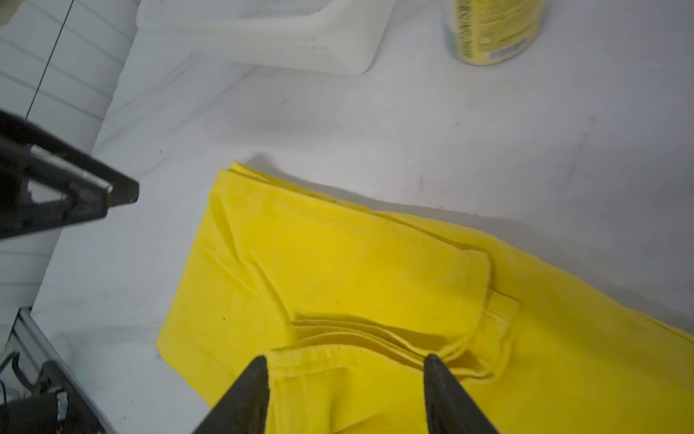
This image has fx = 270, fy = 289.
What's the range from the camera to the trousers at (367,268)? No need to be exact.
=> 22cm.
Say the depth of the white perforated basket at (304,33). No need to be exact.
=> 21cm.
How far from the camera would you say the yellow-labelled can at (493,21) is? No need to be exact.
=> 19cm.
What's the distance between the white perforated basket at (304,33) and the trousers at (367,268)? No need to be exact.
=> 19cm.
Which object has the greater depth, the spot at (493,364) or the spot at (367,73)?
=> The spot at (367,73).
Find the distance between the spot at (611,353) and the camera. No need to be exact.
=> 15cm.
